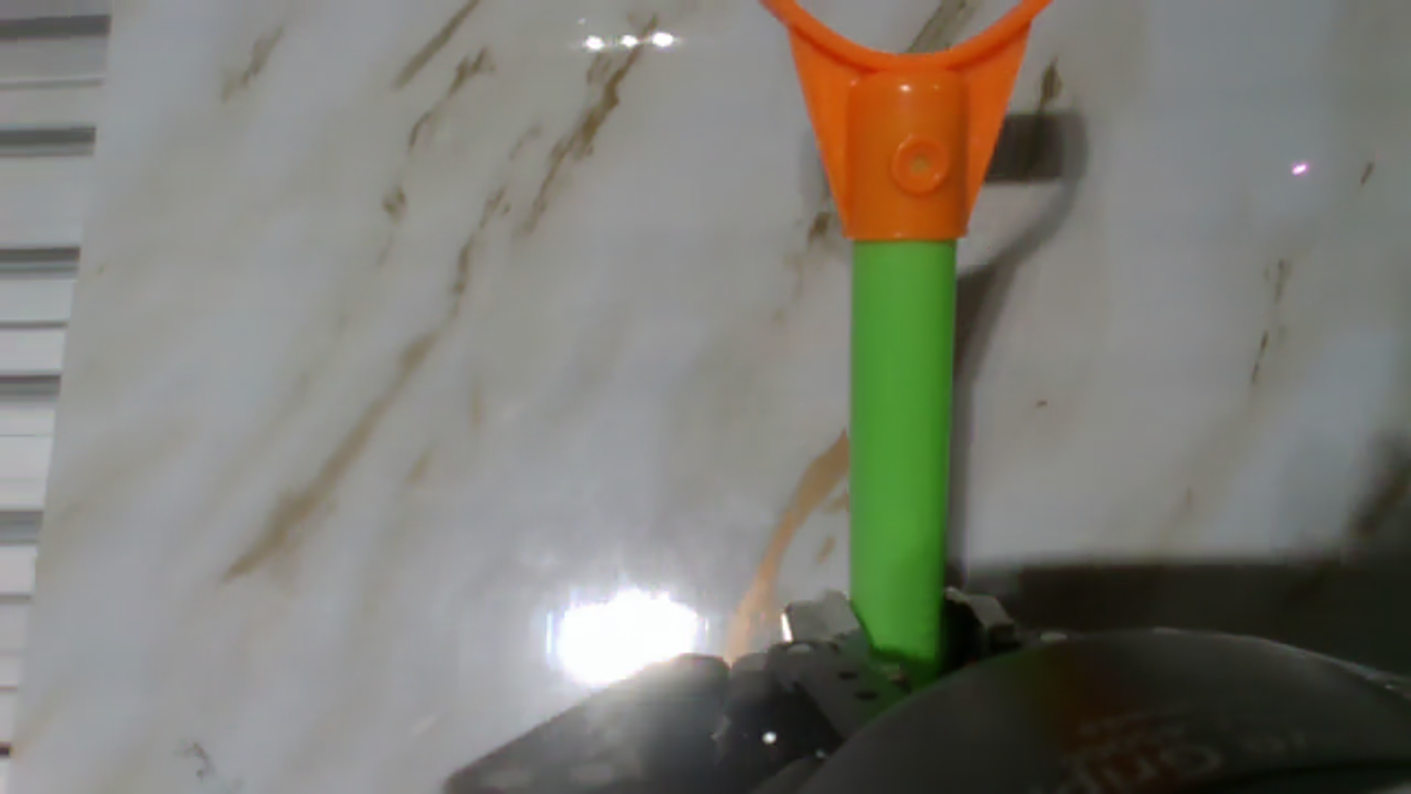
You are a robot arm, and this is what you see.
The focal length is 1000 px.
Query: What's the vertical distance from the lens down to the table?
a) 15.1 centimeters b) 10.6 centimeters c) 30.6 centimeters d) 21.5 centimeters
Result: c
